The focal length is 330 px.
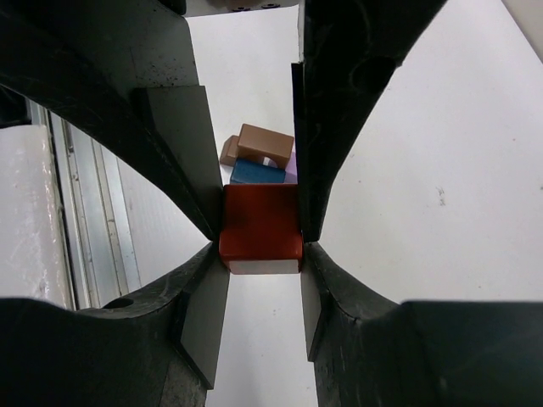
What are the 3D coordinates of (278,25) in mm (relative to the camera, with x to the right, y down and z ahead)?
(0, -262, 495)

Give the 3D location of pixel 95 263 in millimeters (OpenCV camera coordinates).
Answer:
(-193, 65, 348)

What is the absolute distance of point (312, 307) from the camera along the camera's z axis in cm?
9.9

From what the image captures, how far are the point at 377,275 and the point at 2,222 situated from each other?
40.5 centimetres

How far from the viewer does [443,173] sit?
45.4 centimetres

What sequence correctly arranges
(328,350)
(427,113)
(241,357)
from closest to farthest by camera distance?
(328,350), (241,357), (427,113)

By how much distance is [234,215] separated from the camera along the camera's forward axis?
0.122 metres

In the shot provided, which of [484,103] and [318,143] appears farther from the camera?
[484,103]

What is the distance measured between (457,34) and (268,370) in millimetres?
592

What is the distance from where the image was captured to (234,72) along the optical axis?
0.453 meters

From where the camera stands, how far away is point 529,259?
1.413 feet

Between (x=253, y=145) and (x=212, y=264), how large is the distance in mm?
262

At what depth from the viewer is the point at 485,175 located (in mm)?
466

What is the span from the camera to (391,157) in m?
0.448

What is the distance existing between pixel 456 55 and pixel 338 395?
0.611 meters

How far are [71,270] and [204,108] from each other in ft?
1.067

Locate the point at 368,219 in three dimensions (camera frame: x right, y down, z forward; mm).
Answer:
(111, 22, 411)

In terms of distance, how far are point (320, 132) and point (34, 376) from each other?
6.2cm

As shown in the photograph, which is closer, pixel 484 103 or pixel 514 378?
pixel 514 378

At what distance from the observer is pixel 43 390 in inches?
1.47

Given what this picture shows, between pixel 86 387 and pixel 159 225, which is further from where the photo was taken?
pixel 159 225

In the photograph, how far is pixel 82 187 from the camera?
372mm

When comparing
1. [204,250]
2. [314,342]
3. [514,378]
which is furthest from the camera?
[204,250]
